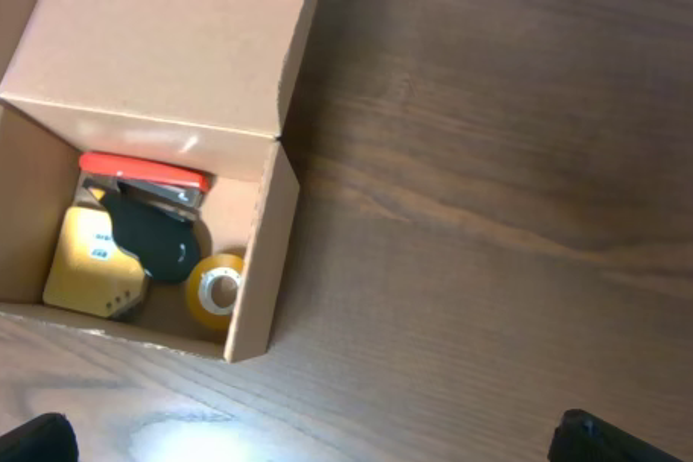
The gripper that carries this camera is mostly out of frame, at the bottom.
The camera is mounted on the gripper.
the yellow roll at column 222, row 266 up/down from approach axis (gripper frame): down 7.8 cm
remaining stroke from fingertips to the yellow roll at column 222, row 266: 26.3 cm
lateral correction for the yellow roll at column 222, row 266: left 6.4 cm
